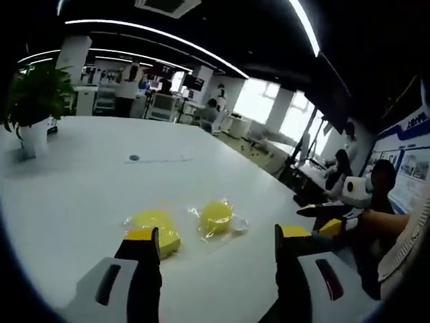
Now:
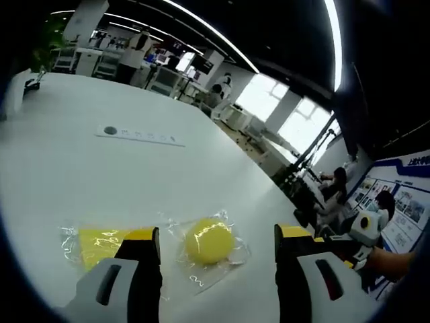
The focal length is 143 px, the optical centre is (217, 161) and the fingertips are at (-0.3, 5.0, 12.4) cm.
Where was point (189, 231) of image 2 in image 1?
[202, 213]
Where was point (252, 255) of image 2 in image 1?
[253, 227]
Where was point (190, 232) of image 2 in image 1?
[203, 213]
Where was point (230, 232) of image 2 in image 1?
[232, 210]
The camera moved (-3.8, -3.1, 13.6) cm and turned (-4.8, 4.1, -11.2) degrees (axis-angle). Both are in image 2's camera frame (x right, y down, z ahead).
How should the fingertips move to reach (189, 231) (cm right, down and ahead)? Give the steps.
Same point in image 1: (202, 213)
Lens distortion: too large to triangulate
Depth ≈ 20.2 cm
Right of the camera ≈ -4.4 cm
Down from the camera ≈ 11.0 cm
Offset = (right, down, depth) − fingertips = (-4.4, 11.0, 20.2) − (-0.3, 5.0, 12.4) = (-4.1, 6.0, 7.8) cm
Is that point where the fingertips would close? no
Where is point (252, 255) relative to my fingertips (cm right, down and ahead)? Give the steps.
Same point in image 1: (253, 227)
Lens distortion: too large to triangulate
Depth ≈ 25.5 cm
Right of the camera ≈ 7.6 cm
Down from the camera ≈ 20.4 cm
Offset = (right, down, depth) − fingertips = (7.6, 20.4, 25.5) − (-0.3, 5.0, 12.4) = (7.9, 15.4, 13.1) cm
Is that point where the fingertips would close? no
